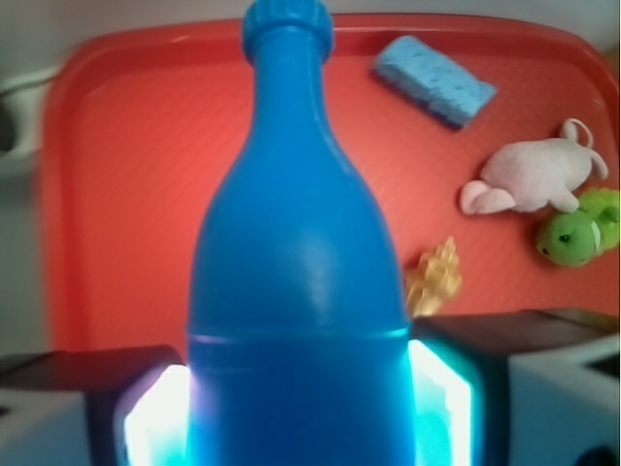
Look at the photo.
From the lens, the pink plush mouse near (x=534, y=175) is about 16 cm away.
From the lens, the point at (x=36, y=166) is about 17 cm away.
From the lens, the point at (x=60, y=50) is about 16 cm away.
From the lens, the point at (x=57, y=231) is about 16 cm away.
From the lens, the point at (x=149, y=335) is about 17 cm away.
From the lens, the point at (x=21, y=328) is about 17 cm away.
